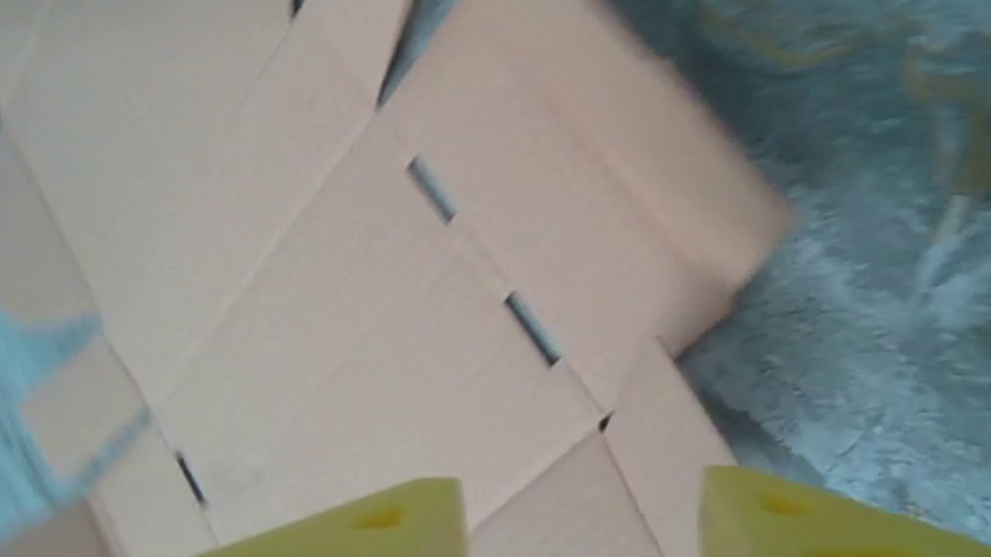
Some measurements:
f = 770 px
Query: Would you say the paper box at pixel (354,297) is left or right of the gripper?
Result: left
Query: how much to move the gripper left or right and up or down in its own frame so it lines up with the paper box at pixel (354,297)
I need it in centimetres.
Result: left 6.2 cm; down 4.2 cm
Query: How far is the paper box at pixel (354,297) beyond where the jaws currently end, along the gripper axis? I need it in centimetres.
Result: 11.8 cm
